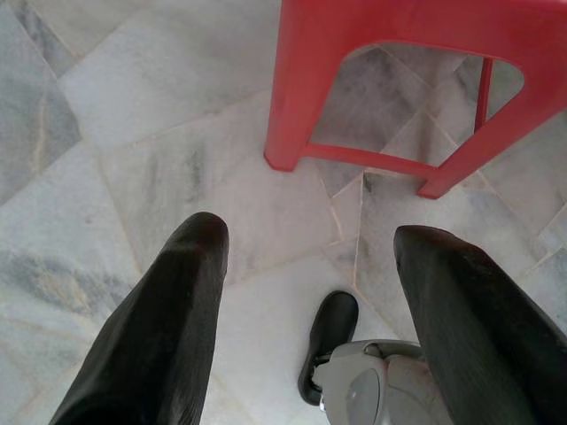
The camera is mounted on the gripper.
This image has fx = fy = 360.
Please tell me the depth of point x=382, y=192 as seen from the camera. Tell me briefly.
The depth at point x=382, y=192 is 65.9 centimeters.

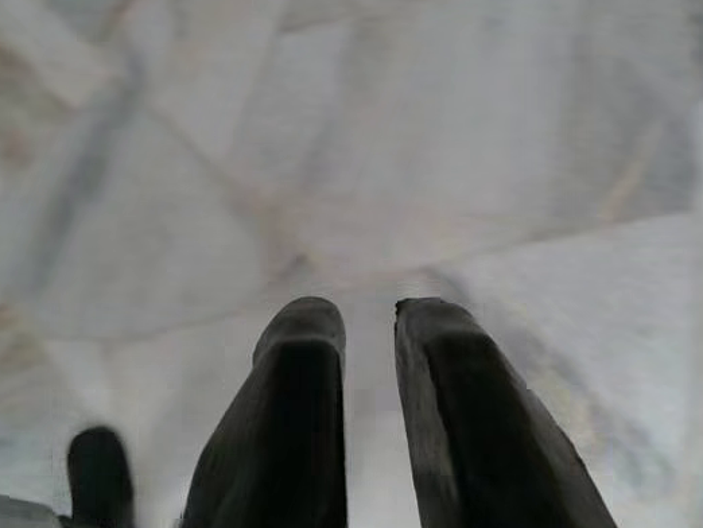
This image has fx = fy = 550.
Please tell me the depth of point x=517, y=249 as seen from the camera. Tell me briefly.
The depth at point x=517, y=249 is 64.9 centimeters.

